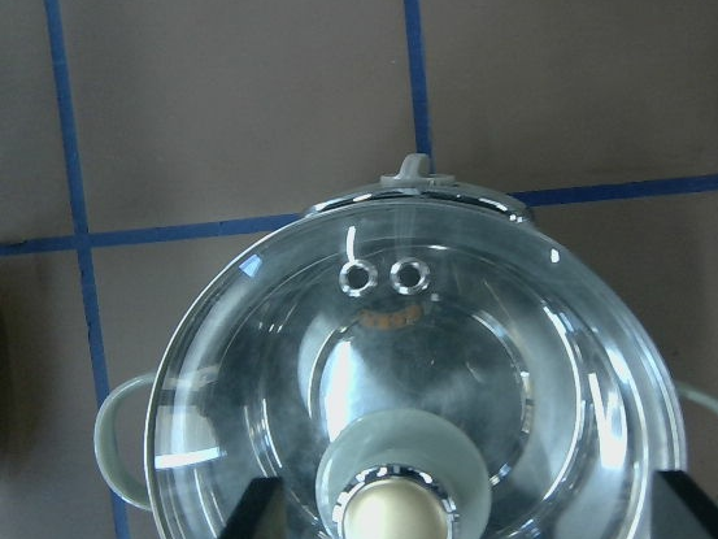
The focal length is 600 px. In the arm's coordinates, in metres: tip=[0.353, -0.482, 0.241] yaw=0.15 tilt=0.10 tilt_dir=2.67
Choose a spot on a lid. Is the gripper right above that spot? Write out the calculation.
Lid: pixel (391, 325)
Where the gripper would land: (466, 337)
Gap right in the image ≈ -0.036 m
Gap up in the image ≈ 0.024 m
Image right, in the arm's axes = (cos(yaw), sin(yaw)) = (cos(0.15), sin(0.15)) = (0.989, 0.149)
Image up, in the arm's axes = (-sin(yaw), cos(yaw)) = (-0.149, 0.989)
Move = gap right · image right + gap up · image up = -0.036 · (0.989, 0.149) + 0.024 · (-0.149, 0.989) = (-0.039, 0.018) m
Goal = tip + move = (0.353, -0.482) + (-0.039, 0.018) = (0.314, -0.464) m
Length of the move = √((-0.039)² + 0.018²) = 0.043 m
Lined up (within 0.02 m)? 0.043 ≥ 0.02, so no
